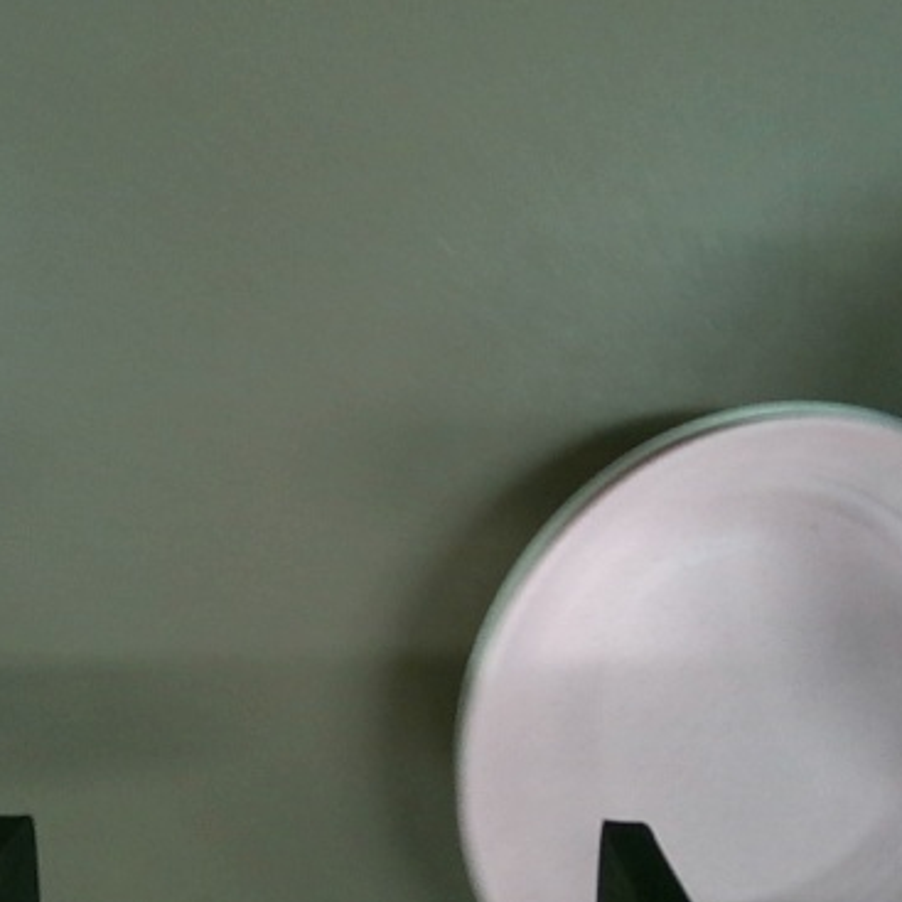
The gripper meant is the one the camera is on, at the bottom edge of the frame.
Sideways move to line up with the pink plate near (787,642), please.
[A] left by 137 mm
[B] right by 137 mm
B
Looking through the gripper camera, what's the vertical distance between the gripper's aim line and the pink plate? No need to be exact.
up by 12 mm
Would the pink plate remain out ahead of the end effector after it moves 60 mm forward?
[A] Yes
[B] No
A
